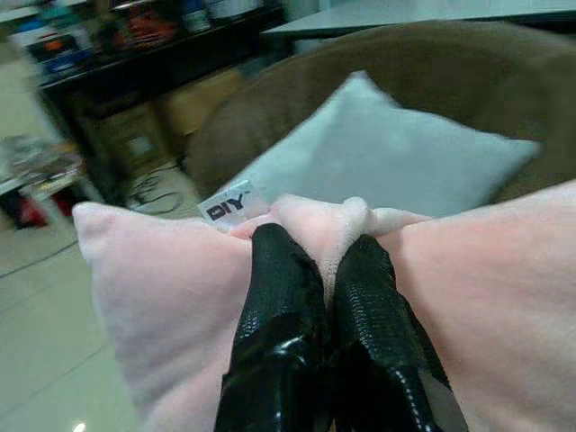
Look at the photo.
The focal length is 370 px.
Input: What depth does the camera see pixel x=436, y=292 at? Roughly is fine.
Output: About 89 millimetres.
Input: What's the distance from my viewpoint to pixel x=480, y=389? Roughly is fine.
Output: Looks like 82 millimetres.
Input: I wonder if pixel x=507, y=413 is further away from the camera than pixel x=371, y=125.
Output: no
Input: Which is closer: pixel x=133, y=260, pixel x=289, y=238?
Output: Pixel x=289, y=238 sits closer.
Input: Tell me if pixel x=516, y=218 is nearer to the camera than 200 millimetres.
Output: yes
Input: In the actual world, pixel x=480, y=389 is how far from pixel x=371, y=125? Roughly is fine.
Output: About 449 millimetres.
